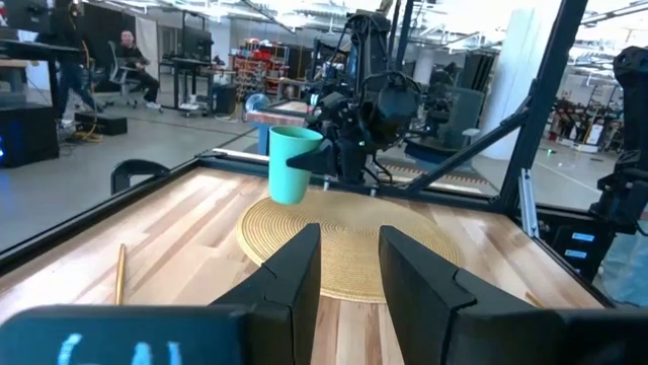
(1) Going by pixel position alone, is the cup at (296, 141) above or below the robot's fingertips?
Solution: Above.
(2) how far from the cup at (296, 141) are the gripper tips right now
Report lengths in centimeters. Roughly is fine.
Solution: 45 cm.
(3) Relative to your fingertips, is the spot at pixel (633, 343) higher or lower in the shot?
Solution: Lower.
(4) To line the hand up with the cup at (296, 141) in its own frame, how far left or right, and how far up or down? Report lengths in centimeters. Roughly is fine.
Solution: 6 cm to the left, 6 cm down.
